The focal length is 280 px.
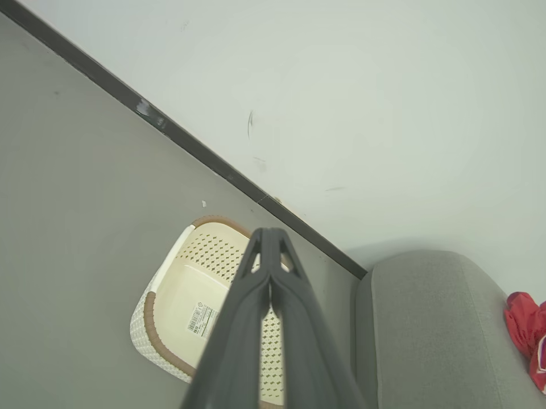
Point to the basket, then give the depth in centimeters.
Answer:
[178, 295], 51.2 centimeters

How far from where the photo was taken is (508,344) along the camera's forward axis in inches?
20.57

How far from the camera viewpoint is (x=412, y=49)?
45.4 centimetres

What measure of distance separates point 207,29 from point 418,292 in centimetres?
71.0

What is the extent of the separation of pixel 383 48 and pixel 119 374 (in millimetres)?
663

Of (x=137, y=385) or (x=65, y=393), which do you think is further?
(x=137, y=385)

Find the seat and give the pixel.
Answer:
(423, 317)

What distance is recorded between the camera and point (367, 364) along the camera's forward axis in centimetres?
65.5

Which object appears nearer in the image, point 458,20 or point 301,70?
point 458,20

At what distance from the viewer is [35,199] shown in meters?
0.445

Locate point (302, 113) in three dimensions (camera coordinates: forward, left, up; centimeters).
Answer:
(58.0, -6.2, 18.9)

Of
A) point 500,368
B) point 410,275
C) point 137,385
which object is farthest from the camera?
point 410,275

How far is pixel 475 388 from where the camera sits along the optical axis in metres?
0.476

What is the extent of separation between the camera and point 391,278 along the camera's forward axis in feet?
2.387

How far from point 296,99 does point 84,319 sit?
1.724 feet

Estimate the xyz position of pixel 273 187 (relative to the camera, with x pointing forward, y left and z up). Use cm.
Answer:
(74.7, -0.2, 4.5)

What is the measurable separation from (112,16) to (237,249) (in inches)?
19.98

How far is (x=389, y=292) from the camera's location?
0.705m

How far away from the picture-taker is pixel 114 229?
506 millimetres
